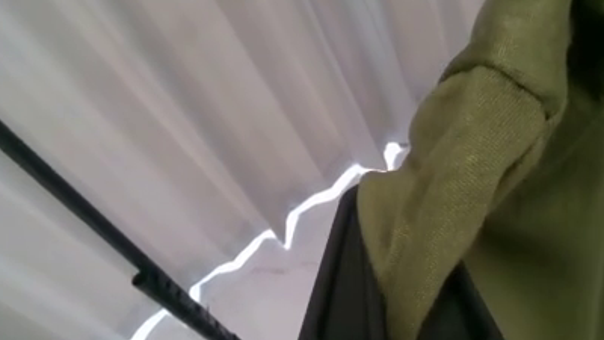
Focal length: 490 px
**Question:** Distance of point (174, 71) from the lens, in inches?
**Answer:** 49.5 in

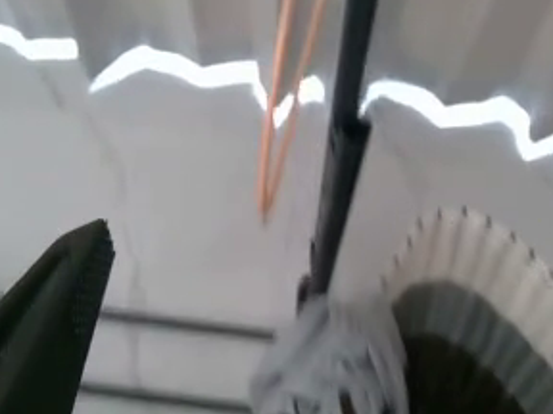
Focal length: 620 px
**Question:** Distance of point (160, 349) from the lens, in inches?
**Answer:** 45.0 in

